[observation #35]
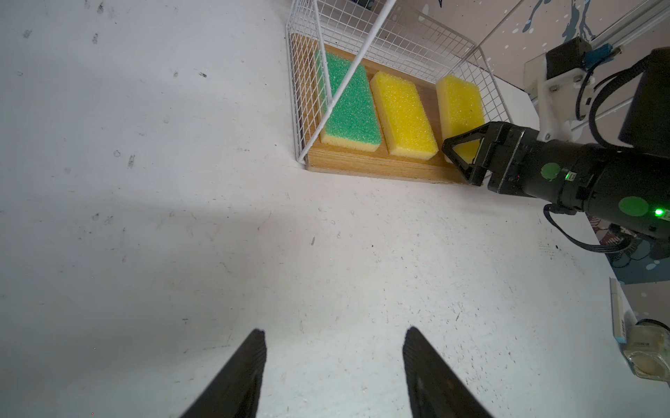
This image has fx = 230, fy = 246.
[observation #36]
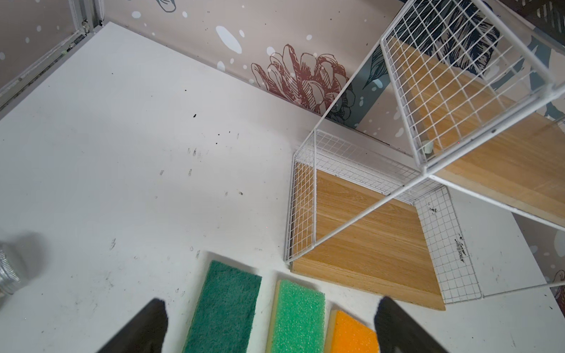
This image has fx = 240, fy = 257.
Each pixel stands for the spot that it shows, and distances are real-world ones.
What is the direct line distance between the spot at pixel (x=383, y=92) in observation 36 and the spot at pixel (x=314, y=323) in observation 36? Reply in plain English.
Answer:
The spot at pixel (x=383, y=92) in observation 36 and the spot at pixel (x=314, y=323) in observation 36 sit about 0.489 m from each other.
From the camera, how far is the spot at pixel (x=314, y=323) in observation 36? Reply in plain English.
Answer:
By my estimate, the spot at pixel (x=314, y=323) in observation 36 is 0.318 m from the camera.
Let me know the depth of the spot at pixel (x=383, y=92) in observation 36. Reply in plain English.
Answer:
Along the camera's viewing axis, the spot at pixel (x=383, y=92) in observation 36 is 0.579 m out.
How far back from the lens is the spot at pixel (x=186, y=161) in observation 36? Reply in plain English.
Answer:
The spot at pixel (x=186, y=161) in observation 36 lies at roughly 0.372 m from the camera.
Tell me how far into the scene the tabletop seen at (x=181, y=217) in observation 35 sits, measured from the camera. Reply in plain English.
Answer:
Seen from the camera, the tabletop seen at (x=181, y=217) in observation 35 lies at a depth of 0.186 m.
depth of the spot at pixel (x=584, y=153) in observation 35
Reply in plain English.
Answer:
The spot at pixel (x=584, y=153) in observation 35 lies at roughly 0.212 m from the camera.
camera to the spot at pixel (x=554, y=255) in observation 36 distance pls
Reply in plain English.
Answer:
The depth of the spot at pixel (x=554, y=255) in observation 36 is 0.683 m.
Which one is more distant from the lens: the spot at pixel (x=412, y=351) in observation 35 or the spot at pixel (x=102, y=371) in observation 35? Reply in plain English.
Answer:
Of the pair the spot at pixel (x=412, y=351) in observation 35 and the spot at pixel (x=102, y=371) in observation 35, the one farther out is the spot at pixel (x=102, y=371) in observation 35.
